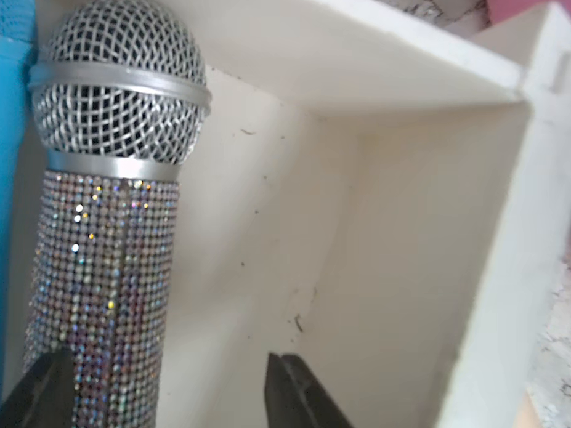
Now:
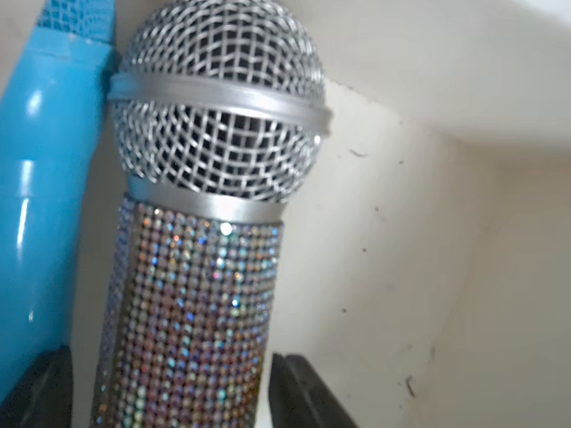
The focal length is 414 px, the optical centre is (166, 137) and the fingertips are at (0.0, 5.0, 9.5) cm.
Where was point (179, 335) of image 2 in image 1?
[94, 275]
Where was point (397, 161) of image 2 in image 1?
[279, 136]
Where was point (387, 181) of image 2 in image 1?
[272, 153]
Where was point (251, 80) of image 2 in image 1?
[145, 65]
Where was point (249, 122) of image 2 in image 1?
[143, 97]
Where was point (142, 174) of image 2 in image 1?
[59, 145]
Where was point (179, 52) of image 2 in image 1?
[85, 44]
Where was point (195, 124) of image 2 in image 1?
[101, 100]
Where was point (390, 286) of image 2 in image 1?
[284, 241]
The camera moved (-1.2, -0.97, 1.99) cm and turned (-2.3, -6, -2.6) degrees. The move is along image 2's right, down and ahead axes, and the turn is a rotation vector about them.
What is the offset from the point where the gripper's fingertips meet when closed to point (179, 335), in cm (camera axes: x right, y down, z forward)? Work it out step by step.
Match in image 1: (94, 275)
Lens distortion: small
Corrected for the turn = (94, 275) rotated by (2.3, 6, 2.6) degrees = (133, 253)
Shift in y = 253 - 335 = -82 px
Pixels from centre = 253 - 137 = 116 px
Depth = (focal length * move down - pixels from centre * move ahead) / shift = (414 * (-0.97) - 116 * 1.99) / (-82) = (-401.58 - 230.84) / (-82) = -632.42 / (-82) = 7.7 cm
Right of the camera ≈ 0.2 cm
Down from the camera ≈ 3.4 cm
Offset = (right, down, depth) - fingertips = (0.2, 3.4, 7.7) - (0.0, 5.0, 9.5) = (0.2, -1.6, -1.8) cm
Would closing now pinch that exact spot? no
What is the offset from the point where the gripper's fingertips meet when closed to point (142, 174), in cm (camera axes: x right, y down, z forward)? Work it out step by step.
Match in image 1: (59, 145)
Lens distortion: small
Corrected for the turn = (59, 145) rotated by (2.3, 6, 2.6) degrees = (104, 125)
Shift in y = 125 - 174 = -49 px
Pixels from centre = 125 - 137 = -12 px
Depth = (focal length * move down - pixels from centre * move ahead) / shift = (414 * (-0.97) - (-12) * 1.99) / (-49) = (-401.58 - (-23.88)) / (-49) = -377.7 / (-49) = 7.7 cm
Right of the camera = (x - centre x) * depth / focal length = (142 - 166) * 7.7 / 414 = -0.4 cm
Down from the camera = (y - centre y) * depth / focal length = (174 - 137) * 7.7 / 414 = 0.7 cm
Offset = (right, down, depth) - fingertips = (-0.4, 0.7, 7.7) - (0.0, 5.0, 9.5) = (-0.4, -4.3, -1.8) cm
Would closing now pinch that exact spot? no
